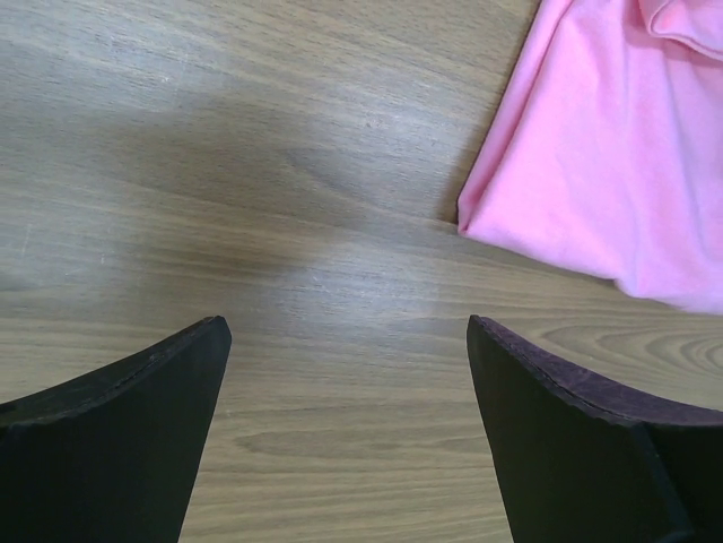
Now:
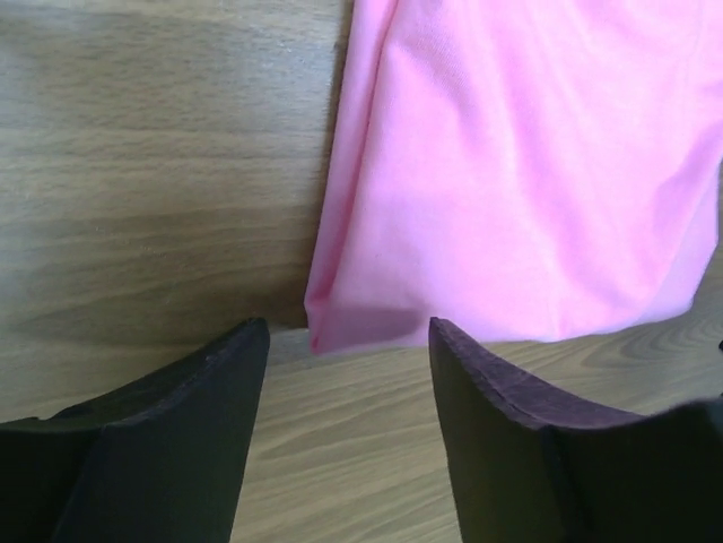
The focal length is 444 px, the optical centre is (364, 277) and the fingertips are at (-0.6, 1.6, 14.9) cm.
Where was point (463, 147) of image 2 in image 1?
[597, 107]
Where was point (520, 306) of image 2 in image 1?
[614, 249]
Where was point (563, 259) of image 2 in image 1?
[651, 224]
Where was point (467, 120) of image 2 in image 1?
[604, 87]
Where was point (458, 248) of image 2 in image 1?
[578, 183]
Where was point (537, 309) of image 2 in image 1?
[626, 257]
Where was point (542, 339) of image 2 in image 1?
[625, 289]
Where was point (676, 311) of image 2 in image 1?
out of view
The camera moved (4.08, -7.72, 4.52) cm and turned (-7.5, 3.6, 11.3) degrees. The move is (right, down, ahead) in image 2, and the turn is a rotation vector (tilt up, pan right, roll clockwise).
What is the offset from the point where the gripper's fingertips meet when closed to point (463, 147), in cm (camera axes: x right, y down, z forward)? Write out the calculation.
Same point in image 1: (597, 107)
Lens distortion: small
Corrected for the turn = (597, 107) rotated by (7.5, -3.6, -11.3) degrees = (532, 0)
Parallax in y = 0 − 147 = -147 px
Pixels from centre = 0 − 277 = -277 px
Depth = (focal length × move down − pixels from centre × move ahead) / parallax = (444 × (-7.72) − (-277) × 4.52) / (-147) = (-3427.68 − (-1252.04)) / (-147) = -2175.64 / (-147) = 14.8 cm
Right of the camera = (x − centre x) × depth / focal length = (463 − 364) × 14.8 / 444 = 3.3 cm
Down from the camera = (y − centre y) × depth / focal length = (147 − 277) × 14.8 / 444 = -4.3 cm
From the fingertips = (right, down, depth) − fingertips = (3.3, -4.3, 14.8) − (-0.6, 1.6, 14.9) = (3.9, -5.9, -0.1) cm
Between the fingers? no
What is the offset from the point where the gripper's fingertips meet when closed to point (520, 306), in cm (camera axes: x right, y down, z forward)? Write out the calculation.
Same point in image 1: (614, 249)
Lens distortion: small
Corrected for the turn = (614, 249) rotated by (7.5, -3.6, -11.3) degrees = (568, 146)
Parallax in y = 146 − 306 = -160 px
Pixels from centre = 146 − 277 = -131 px
Depth = (focal length × move down − pixels from centre × move ahead) / parallax = (444 × (-7.72) − (-131) × 4.52) / (-160) = (-3427.68 − (-592.12)) / (-160) = -2835.56 / (-160) = 17.7 cm
Right of the camera = (x − centre x) × depth / focal length = (520 − 364) × 17.7 / 444 = 6.2 cm
Down from the camera = (y − centre y) × depth / focal length = (306 − 277) × 17.7 / 444 = 1.2 cm
From the fingertips = (right, down, depth) − fingertips = (6.2, 1.2, 17.7) − (-0.6, 1.6, 14.9) = (6.8, -0.4, 2.8) cm
Between the fingers? no
